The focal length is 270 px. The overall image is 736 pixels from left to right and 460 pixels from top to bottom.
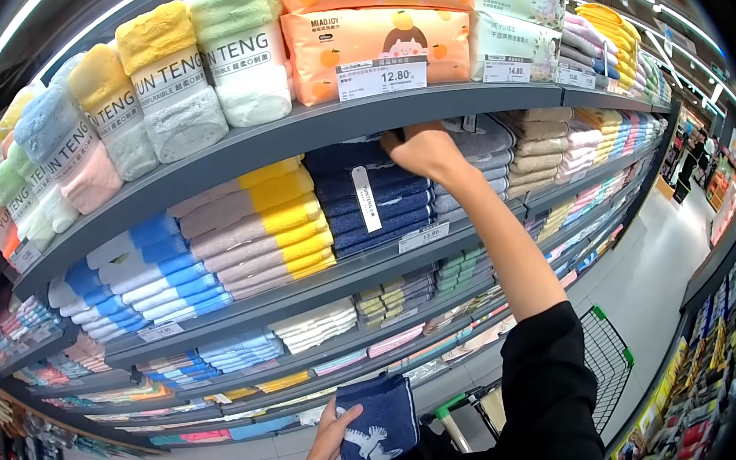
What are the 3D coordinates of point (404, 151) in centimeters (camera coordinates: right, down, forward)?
(4.3, -9.2, 30.7)

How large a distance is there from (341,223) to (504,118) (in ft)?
1.264

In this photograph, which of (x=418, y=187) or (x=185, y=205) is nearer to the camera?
(x=185, y=205)

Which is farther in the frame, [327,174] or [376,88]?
[327,174]

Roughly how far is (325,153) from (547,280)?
31.6 centimetres

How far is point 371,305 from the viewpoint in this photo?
1.905 ft

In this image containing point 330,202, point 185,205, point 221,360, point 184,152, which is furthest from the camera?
point 221,360

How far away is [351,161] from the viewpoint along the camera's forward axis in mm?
365

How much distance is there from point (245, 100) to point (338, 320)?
0.513 m

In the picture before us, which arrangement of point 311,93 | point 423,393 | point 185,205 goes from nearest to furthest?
point 311,93
point 185,205
point 423,393

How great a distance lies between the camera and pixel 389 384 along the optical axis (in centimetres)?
45.2

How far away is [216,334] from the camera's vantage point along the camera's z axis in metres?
0.443

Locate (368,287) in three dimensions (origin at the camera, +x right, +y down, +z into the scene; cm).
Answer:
(0.1, 11.2, 52.1)

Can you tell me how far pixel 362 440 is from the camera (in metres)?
0.367

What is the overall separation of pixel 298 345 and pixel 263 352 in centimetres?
9.0

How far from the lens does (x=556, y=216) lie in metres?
0.719

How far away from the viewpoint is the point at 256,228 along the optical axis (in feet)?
1.105

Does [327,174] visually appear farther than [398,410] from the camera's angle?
No

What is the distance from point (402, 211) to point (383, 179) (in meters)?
0.076

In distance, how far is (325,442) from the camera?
1.163ft

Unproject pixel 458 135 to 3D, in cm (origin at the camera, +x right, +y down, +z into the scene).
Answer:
(15.0, -15.6, 41.2)

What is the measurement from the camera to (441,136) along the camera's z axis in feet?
0.999

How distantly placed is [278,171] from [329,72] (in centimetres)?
14.2
